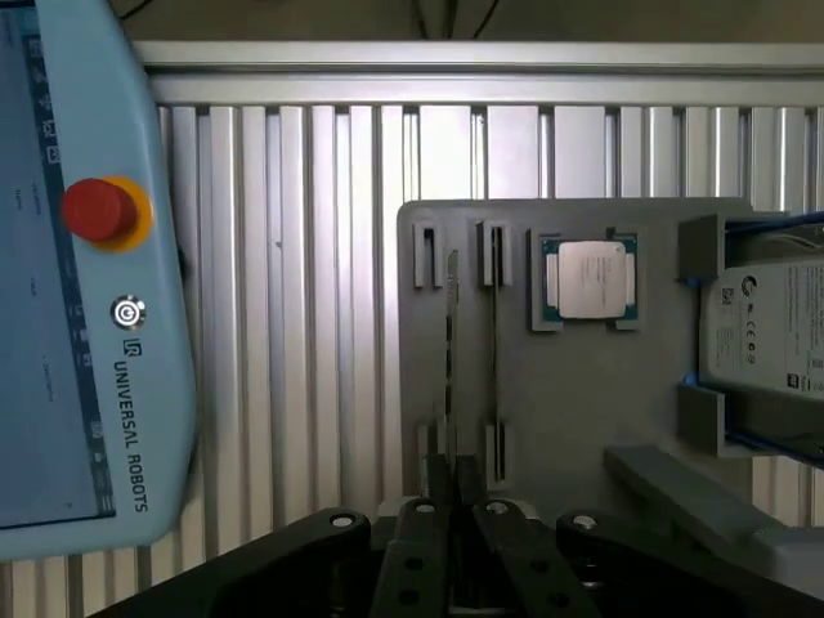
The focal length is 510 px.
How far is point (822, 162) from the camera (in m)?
0.312
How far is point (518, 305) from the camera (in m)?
0.297
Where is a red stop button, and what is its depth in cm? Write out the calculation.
Position in the image: (98, 211)
Edge pixels: (99, 179), (99, 241)
Span in pixels = 241 - 179 = 62 px
Actual span ≈ 2.9 cm
Depth = focal length * actual span / span in pixels = 510 * 2.9 / 62 = 23.9 cm
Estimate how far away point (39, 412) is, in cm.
26.5
